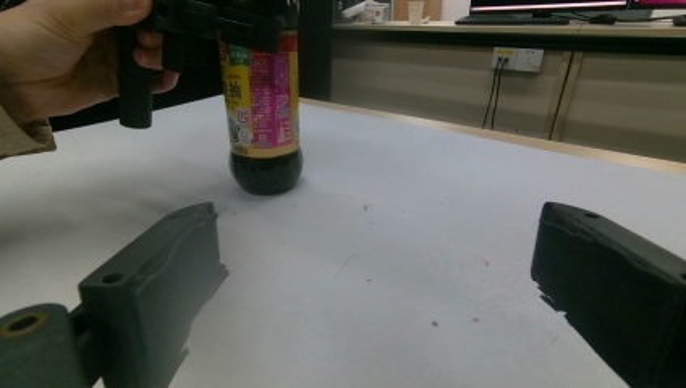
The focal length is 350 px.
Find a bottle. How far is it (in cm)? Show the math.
Location: (258, 73)
Edges: (225, 99), (297, 97)
Apparent size = √((297 − 225)² + (99 − 97)²) = 72 px
True size ≈ 5.8 cm
Depth = focal length × true size ÷ apparent size = 350 × 5.8 ÷ 72 = 28.2 cm
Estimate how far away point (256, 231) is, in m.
0.26
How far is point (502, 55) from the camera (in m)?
1.34
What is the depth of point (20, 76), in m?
0.22
